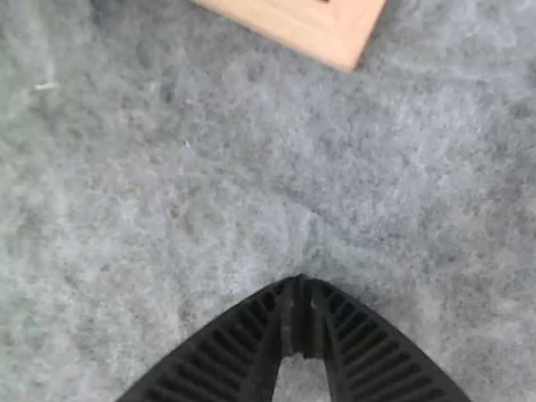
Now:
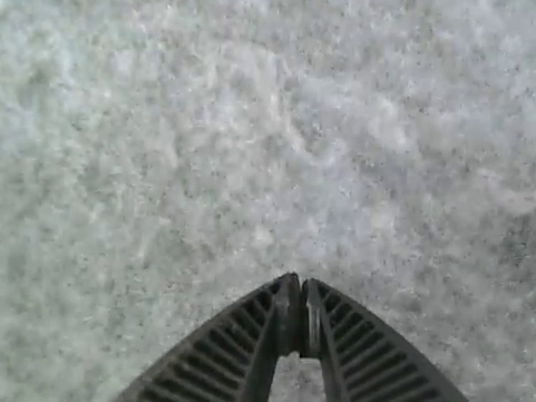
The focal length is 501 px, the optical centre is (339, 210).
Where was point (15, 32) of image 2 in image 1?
[2, 166]
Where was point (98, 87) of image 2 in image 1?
[98, 237]
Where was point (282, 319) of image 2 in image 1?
on the gripper
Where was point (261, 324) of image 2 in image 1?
on the gripper
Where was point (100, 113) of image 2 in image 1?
[99, 266]
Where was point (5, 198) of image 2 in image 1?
out of view
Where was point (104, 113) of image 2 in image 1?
[103, 266]
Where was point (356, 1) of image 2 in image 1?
[427, 149]
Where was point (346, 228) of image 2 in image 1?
out of view
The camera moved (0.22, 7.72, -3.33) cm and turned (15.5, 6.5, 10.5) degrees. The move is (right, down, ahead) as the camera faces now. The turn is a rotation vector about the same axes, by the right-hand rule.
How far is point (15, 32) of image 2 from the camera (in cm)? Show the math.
Same point in image 1: (2, 166)
Lens distortion: small
Corrected for the turn = (2, 166) rotated by (-15.5, -6.5, -10.5) degrees = (-90, 381)
Parallax in y = 381 − 32 = 349 px
Pixels from centre = 381 − 210 = 171 px
Depth = (focal length × move down − pixels from centre × move ahead) ÷ parallax = (501 × 7.72 − 171 × (-3.33)) ÷ 349 = (3867.72 − (-569.43)) ÷ 349 = 4437.15 ÷ 349 = 12.7 cm
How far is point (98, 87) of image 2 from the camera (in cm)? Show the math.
Same point in image 1: (98, 237)
Lens distortion: small
Corrected for the turn = (98, 237) rotated by (-15.5, -6.5, -10.5) degrees = (27, 441)
Parallax in y = 441 − 87 = 354 px
Pixels from centre = 441 − 210 = 231 px
Depth = (focal length × move down − pixels from centre × move ahead) ÷ parallax = (501 × 7.72 − 231 × (-3.33)) ÷ 354 = (3867.72 − (-769.23)) ÷ 354 = 4636.95 ÷ 354 = 13.1 cm
